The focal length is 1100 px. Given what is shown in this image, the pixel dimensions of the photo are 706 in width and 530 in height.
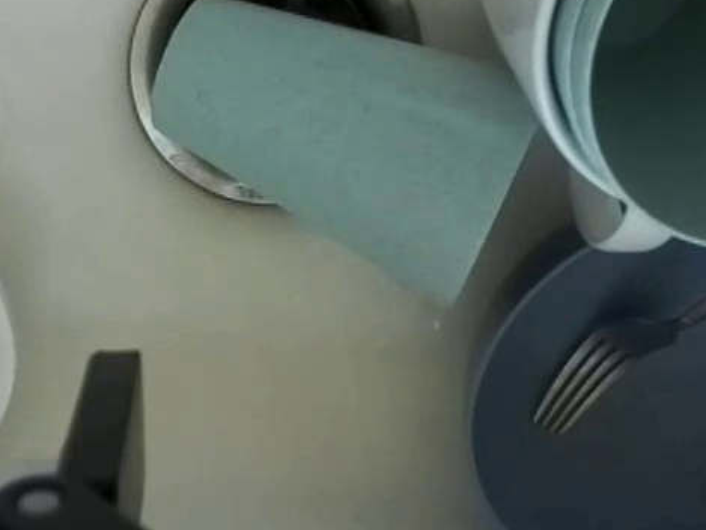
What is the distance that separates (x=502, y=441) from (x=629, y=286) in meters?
0.083

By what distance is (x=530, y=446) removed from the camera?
19.22 inches

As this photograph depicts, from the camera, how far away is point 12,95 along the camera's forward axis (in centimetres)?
41.3

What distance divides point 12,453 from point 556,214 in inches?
9.94

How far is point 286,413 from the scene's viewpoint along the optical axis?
491 mm

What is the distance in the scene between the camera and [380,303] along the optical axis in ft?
1.562

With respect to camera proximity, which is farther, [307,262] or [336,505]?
[336,505]

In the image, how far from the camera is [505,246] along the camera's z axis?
0.471m

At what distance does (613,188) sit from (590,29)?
0.038 meters

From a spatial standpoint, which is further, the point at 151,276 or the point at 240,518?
the point at 240,518

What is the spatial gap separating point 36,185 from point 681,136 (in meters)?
0.245

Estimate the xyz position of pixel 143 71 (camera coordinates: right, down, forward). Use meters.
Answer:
(-0.081, -0.075, 0.419)

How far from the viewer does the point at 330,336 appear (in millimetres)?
480

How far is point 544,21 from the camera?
0.912 ft

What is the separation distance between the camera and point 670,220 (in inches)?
10.67

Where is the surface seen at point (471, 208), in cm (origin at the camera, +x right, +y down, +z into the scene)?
(3.8, -1.8, 36.5)

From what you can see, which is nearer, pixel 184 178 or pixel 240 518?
pixel 184 178

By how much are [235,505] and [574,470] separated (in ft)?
0.487

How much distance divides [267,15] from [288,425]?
0.621ft

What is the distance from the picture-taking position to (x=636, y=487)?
0.491 m

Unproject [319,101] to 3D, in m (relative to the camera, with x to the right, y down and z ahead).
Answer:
(-0.012, -0.055, 0.373)
